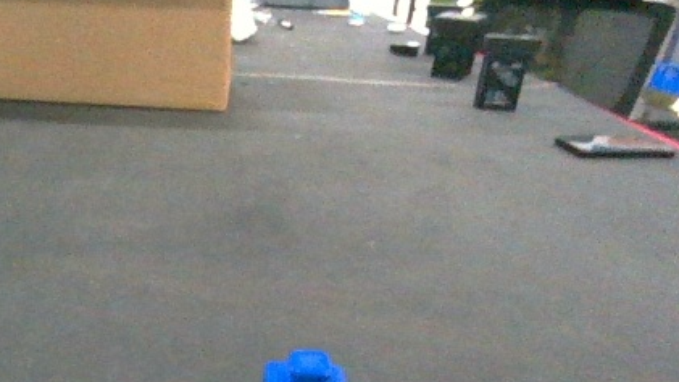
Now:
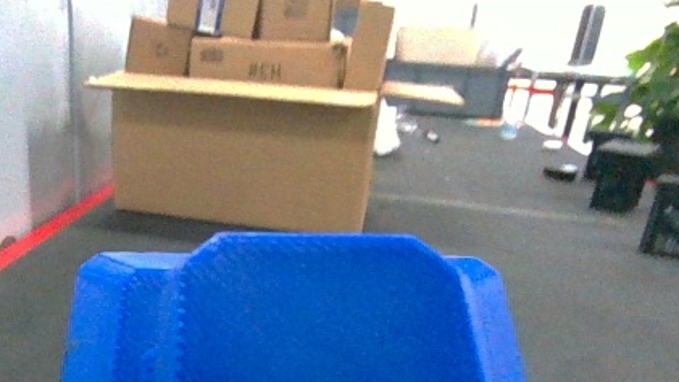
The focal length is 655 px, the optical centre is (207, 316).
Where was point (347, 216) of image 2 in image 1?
[213, 86]
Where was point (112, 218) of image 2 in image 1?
out of view
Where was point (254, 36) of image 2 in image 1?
out of view
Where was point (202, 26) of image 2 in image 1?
out of view
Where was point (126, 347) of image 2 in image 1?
moved
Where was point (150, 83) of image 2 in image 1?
out of view
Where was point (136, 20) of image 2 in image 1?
out of view
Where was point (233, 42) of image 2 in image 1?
out of view
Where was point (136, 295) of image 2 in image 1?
moved
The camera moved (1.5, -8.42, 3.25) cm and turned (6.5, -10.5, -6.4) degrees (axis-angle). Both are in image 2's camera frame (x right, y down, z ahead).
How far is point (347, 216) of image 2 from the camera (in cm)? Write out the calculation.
In image 1: (213, 86)
Lens distortion: small
Without the rotation = (213, 86) rotated by (-6.5, 10.5, 6.4) degrees = (354, 171)
Shift in y = 171 − 216 = -45 px
Pixels from centre = 171 − 316 = -145 px
Depth = (focal length × move down − pixels from centre × move ahead) ÷ shift = (655 × (-8.42) − (-145) × 3.25) ÷ (-45) = (-5515.1 − (-471.25)) ÷ (-45) = -5043.85 ÷ (-45) = 112.1 cm
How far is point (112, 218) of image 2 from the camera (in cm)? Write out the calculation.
In image 1: out of view, so can't triangulate
Depth ≈ 118.6 cm
